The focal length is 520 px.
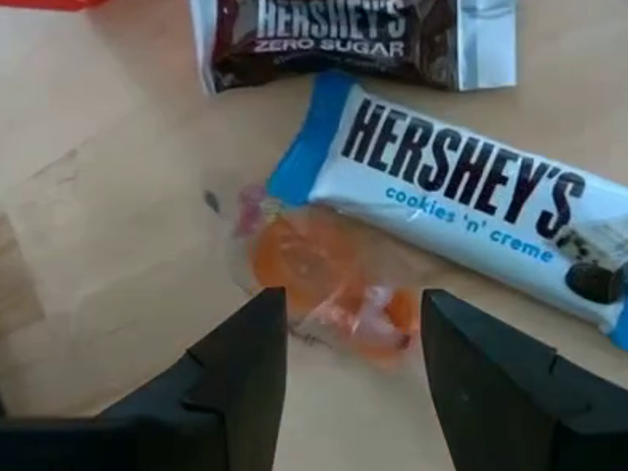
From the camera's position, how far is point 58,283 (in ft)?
0.547

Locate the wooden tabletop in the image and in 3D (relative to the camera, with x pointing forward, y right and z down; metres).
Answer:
(82, 200), at (0.160, -0.072, -0.011)

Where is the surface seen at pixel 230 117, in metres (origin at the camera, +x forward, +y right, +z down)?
(0.139, -0.023, -0.032)

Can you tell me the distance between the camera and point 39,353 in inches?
6.79

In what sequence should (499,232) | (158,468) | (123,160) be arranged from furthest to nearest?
(123,160) → (499,232) → (158,468)

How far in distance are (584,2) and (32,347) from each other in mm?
187

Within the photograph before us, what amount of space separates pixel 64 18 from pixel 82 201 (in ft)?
0.185

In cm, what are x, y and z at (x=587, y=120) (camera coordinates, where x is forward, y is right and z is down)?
(11.1, 5.9, -2.5)

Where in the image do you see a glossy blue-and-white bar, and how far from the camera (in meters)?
(496,206), 0.110 meters

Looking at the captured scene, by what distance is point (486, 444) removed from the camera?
7.7 centimetres

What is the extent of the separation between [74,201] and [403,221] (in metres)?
0.105

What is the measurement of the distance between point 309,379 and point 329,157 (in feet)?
0.196

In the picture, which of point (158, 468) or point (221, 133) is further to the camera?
point (221, 133)

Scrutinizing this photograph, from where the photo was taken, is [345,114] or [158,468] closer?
[158,468]

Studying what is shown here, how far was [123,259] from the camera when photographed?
0.157 m

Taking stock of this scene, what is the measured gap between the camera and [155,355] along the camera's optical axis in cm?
15.7

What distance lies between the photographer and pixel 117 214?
156mm

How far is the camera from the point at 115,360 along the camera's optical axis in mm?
162

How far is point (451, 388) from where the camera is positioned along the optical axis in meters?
0.089
